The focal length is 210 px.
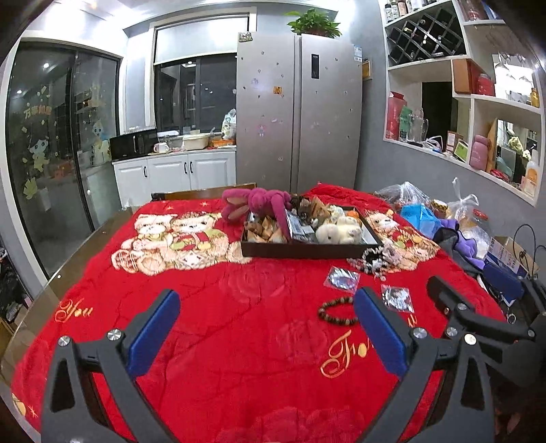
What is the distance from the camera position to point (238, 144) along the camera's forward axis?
4.400 feet

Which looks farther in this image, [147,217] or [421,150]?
[421,150]

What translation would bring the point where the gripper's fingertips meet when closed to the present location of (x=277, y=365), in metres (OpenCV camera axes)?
(0.012, 0.142, 0.096)

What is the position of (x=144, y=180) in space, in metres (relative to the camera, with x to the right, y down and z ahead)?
(-1.213, -0.467, 1.774)

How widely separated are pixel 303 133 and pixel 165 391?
1472 millimetres

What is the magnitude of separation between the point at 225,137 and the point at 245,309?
182.7cm

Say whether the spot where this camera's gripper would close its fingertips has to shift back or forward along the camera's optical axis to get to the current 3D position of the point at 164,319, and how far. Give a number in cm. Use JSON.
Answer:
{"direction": "back", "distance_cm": 4.3}

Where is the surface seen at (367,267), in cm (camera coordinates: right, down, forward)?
(20.7, 8.2, 39.7)

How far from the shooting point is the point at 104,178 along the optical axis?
5.690ft

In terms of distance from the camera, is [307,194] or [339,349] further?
[307,194]

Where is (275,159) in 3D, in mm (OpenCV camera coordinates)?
(54, -479, 1404)

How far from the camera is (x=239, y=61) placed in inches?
41.28

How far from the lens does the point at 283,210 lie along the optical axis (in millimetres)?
435

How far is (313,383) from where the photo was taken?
7.94 inches

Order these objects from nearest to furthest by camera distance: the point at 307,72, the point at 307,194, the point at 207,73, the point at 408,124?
the point at 307,194 < the point at 408,124 < the point at 307,72 < the point at 207,73

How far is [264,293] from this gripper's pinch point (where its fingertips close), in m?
0.228

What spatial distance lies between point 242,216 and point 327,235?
0.230 metres

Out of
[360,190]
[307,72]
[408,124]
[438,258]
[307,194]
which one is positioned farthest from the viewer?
[360,190]

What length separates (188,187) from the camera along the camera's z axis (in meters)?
1.857

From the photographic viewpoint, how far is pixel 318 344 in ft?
0.832

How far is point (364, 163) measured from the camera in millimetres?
1414

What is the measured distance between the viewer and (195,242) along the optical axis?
47.9 cm

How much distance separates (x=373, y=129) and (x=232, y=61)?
161.0 centimetres

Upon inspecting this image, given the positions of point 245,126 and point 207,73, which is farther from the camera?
point 207,73

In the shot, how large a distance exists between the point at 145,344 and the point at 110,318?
309 mm

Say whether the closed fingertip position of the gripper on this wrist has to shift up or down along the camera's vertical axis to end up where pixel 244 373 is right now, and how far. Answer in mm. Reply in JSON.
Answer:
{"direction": "down", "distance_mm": 147}

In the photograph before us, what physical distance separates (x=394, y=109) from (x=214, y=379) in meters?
1.454
